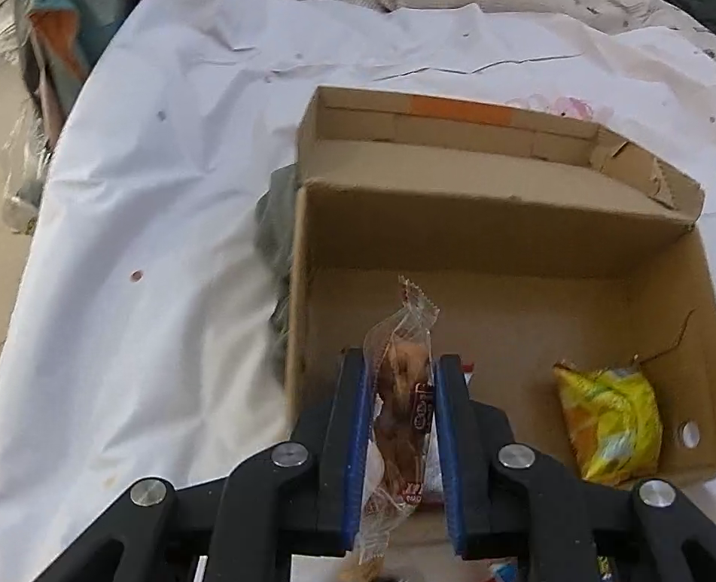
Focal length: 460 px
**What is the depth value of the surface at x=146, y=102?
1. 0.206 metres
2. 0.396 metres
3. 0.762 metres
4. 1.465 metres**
2

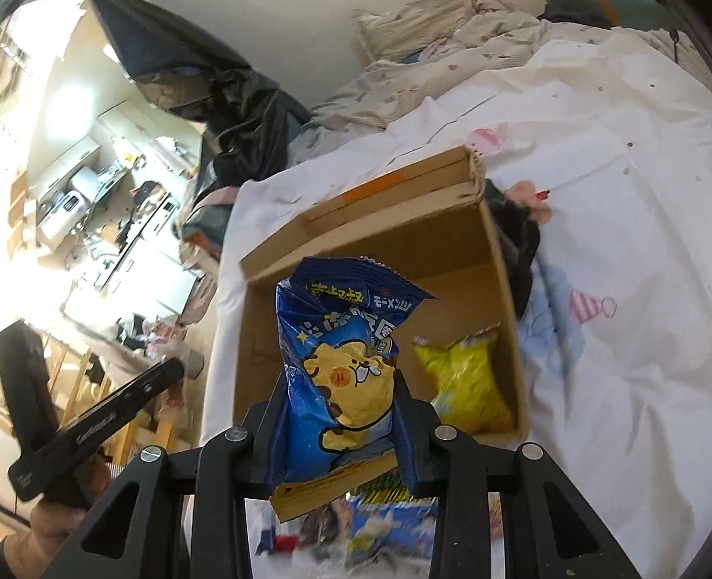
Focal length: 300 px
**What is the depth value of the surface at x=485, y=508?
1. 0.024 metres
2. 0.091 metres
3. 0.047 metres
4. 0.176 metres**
3

